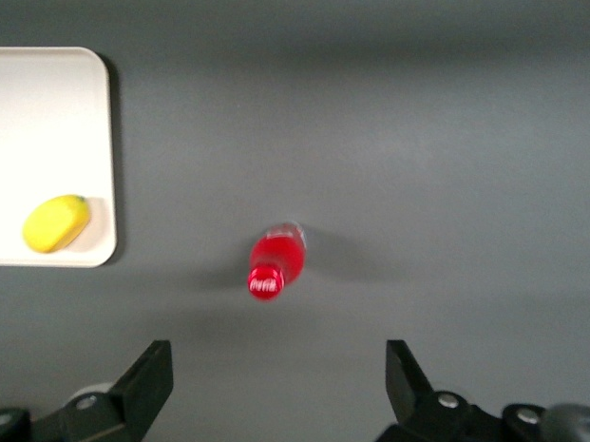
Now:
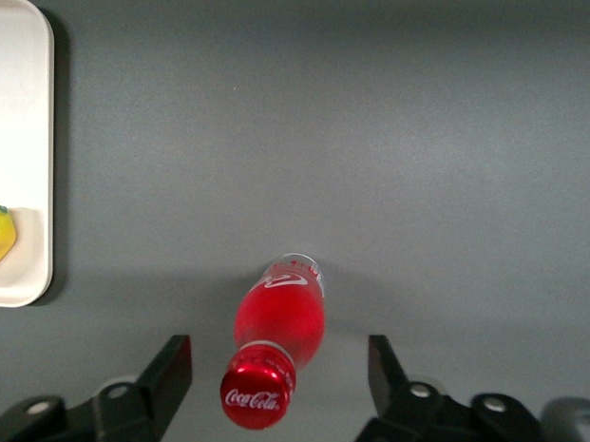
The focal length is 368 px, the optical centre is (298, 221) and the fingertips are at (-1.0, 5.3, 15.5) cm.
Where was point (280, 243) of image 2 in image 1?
[276, 214]
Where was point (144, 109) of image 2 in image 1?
[175, 123]
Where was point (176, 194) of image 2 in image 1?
[200, 183]
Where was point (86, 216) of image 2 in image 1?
[137, 201]
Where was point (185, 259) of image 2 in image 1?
[208, 228]
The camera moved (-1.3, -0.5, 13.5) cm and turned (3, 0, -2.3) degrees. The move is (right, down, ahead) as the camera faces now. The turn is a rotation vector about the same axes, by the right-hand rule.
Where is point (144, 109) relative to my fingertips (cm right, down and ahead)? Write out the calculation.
Same point in image 1: (175, 123)
Lens distortion: small
Without the rotation = (175, 123) rotated by (-3, 0, 2.3) degrees = (180, 139)
Shift in x = 180 - 144 = 36 px
Pixels from centre = 180 - 298 = -118 px
Depth = (focal length · move right - pixels from centre · move ahead) / shift = (368 · (-1.3) - (-118) · 13.5) / 36 = (-478.4 - (-1593)) / 36 = 1114.6 / 36 = 31.0 cm
Right of the camera = (x - centre x) · depth / focal length = (144 - 298) · 31.0 / 368 = -13.0 cm
Down from the camera = (y - centre y) · depth / focal length = (109 - 221) · 31.0 / 368 = -9.4 cm
From the fingertips = (right, down, depth) - fingertips = (-13.0, -9.4, 31.0) - (-1.0, 5.3, 15.5) = (-12.0, -14.7, 15.5) cm
Between the fingers? no
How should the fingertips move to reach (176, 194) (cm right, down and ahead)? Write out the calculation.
Same point in image 1: (200, 183)
Lens distortion: small
Without the rotation = (200, 183) rotated by (-3, 0, 2.3) degrees = (202, 199)
Shift in x = 202 - 176 = 26 px
Pixels from centre = 202 - 298 = -96 px
Depth = (focal length · move right - pixels from centre · move ahead) / shift = (368 · (-1.3) - (-96) · 13.5) / 26 = (-478.4 - (-1296)) / 26 = 817.6 / 26 = 31.4 cm
Right of the camera = (x - centre x) · depth / focal length = (176 - 298) · 31.4 / 368 = -10.4 cm
Down from the camera = (y - centre y) · depth / focal length = (194 - 221) · 31.4 / 368 = -2.3 cm
From the fingertips = (right, down, depth) - fingertips = (-10.4, -2.3, 31.4) - (-1.0, 5.3, 15.5) = (-9.4, -7.6, 15.9) cm
Between the fingers? no
